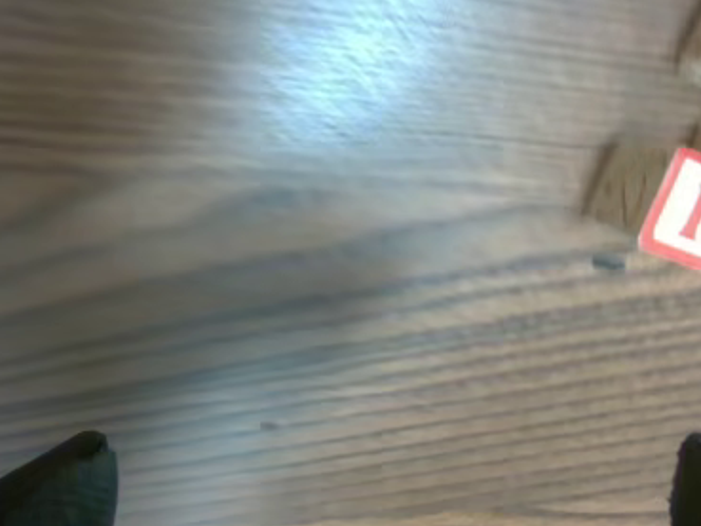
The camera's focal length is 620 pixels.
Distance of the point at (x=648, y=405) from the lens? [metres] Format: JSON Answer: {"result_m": 0.234}
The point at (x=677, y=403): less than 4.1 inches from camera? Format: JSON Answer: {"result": false}
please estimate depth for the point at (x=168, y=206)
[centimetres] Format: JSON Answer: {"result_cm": 17.8}
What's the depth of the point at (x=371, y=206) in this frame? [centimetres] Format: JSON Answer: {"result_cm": 18.9}
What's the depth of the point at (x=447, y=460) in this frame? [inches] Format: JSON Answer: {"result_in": 8.8}
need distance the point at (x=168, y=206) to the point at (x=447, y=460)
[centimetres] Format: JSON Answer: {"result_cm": 13.1}
